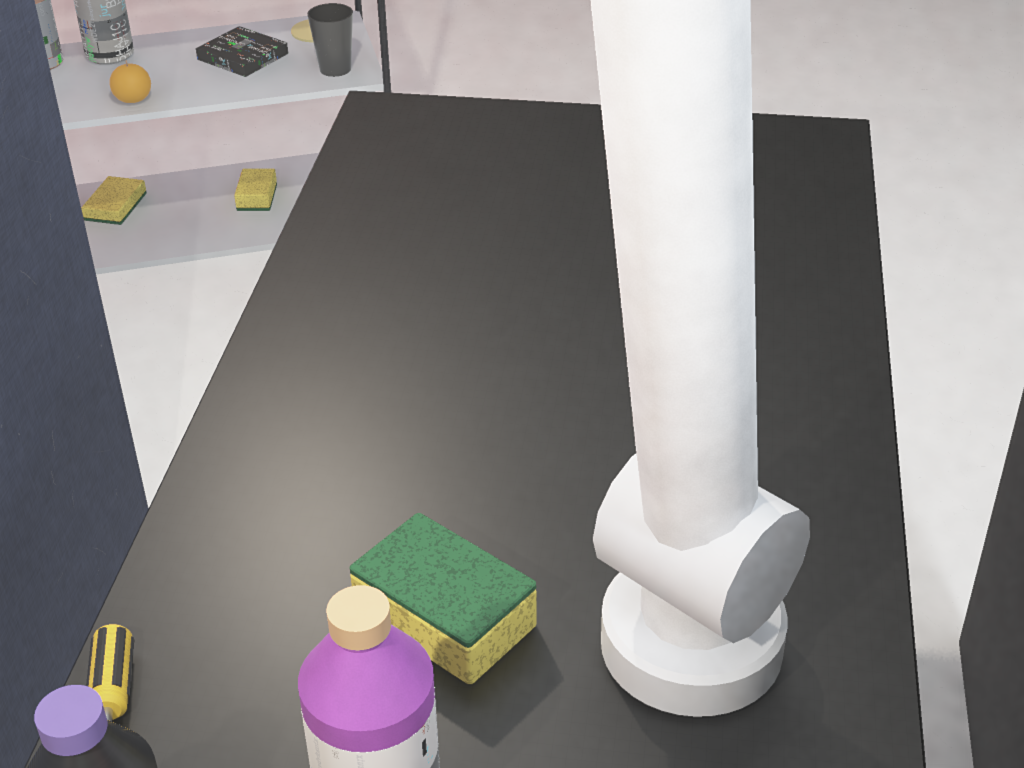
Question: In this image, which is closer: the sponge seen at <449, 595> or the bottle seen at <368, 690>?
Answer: the bottle

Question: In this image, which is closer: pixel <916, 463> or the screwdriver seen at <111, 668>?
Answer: the screwdriver seen at <111, 668>

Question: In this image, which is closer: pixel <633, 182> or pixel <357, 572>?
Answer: pixel <633, 182>

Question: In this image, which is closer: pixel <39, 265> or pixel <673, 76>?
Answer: pixel <673, 76>

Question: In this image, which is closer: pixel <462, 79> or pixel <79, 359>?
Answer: pixel <79, 359>

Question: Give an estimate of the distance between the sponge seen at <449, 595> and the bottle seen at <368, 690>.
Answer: approximately 17.7 centimetres

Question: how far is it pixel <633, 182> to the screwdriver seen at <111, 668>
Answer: approximately 44.6 centimetres

